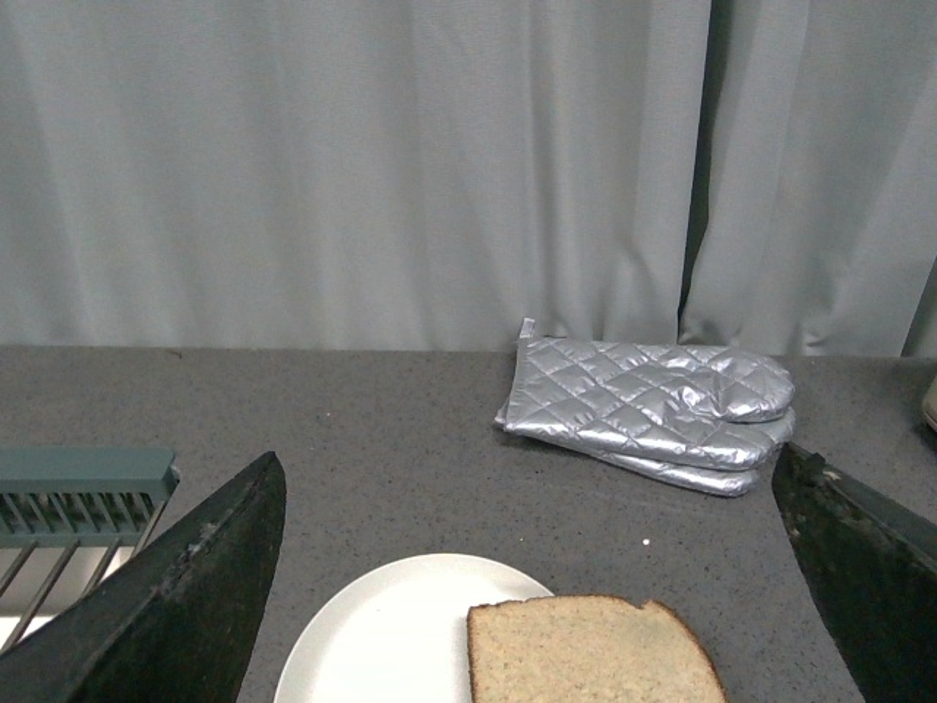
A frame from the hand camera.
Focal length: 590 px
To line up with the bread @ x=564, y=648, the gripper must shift right.
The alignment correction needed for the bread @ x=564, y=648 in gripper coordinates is 5 centimetres right and 25 centimetres down.
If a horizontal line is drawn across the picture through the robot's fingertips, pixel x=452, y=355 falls above it.
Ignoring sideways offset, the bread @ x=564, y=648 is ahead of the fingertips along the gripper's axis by 13 centimetres.
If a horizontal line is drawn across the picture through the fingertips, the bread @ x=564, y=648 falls below it.
